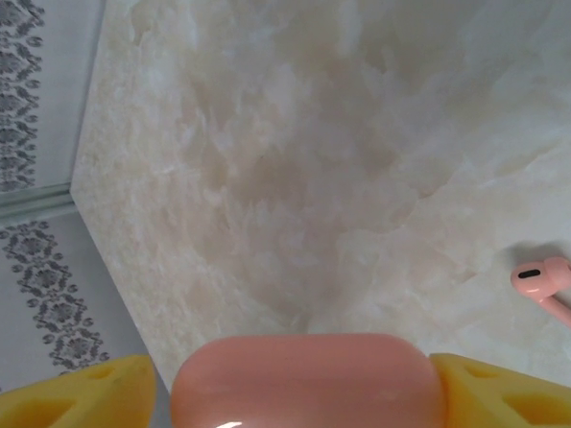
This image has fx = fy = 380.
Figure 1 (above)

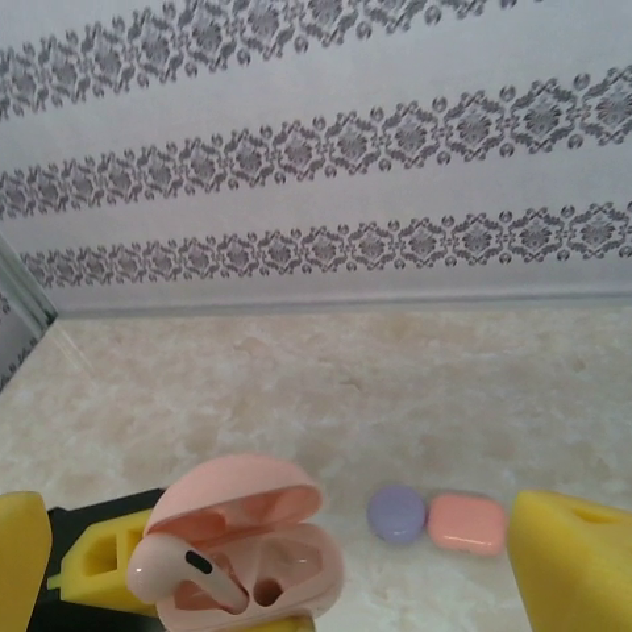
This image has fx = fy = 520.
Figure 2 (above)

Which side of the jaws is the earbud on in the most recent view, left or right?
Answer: Left.
